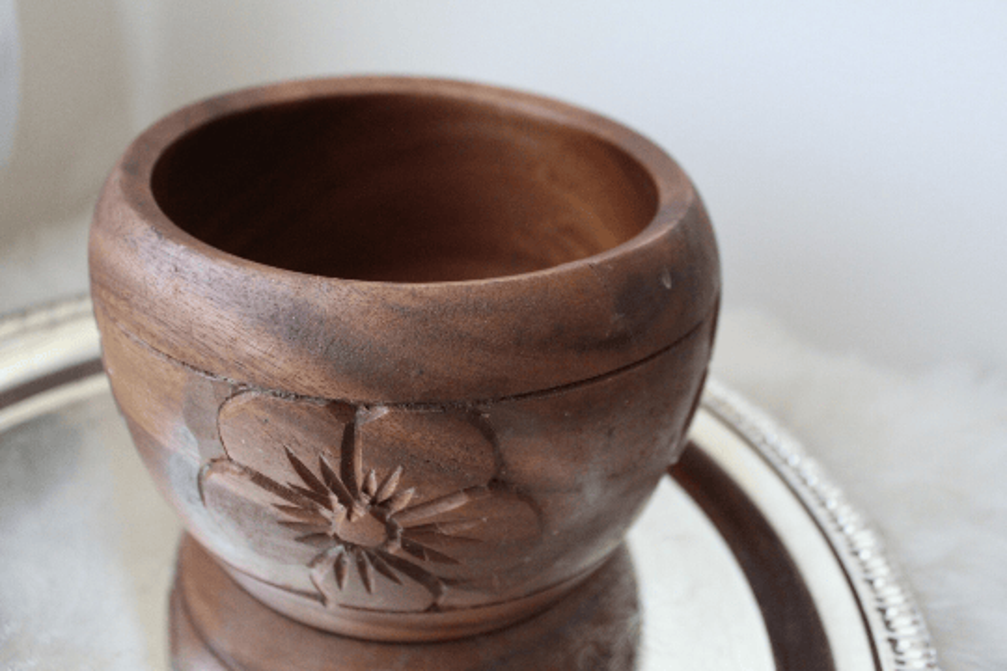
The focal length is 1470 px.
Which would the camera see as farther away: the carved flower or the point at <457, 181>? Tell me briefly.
The point at <457, 181>, I'd say.
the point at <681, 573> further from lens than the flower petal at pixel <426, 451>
yes
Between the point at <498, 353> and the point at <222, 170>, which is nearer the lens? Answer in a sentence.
The closer one is the point at <498, 353>.
